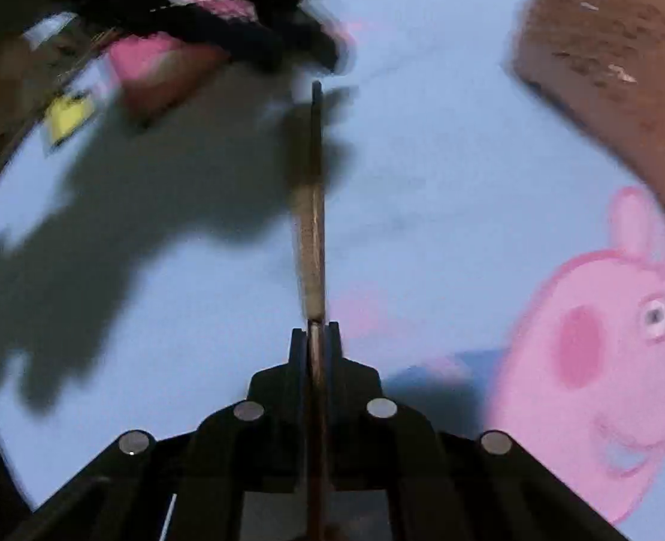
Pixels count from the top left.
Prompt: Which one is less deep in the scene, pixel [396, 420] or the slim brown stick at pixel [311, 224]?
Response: pixel [396, 420]

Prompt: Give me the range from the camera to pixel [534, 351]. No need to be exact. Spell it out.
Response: thirteen centimetres

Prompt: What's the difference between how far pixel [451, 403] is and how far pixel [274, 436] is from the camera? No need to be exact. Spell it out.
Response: five centimetres

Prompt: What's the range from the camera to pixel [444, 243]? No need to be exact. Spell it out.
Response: fourteen centimetres

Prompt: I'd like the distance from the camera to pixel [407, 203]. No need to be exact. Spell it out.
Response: fourteen centimetres

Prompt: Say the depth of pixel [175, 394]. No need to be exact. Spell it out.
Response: thirteen centimetres

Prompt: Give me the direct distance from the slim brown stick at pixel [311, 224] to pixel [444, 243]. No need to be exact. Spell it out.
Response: five centimetres

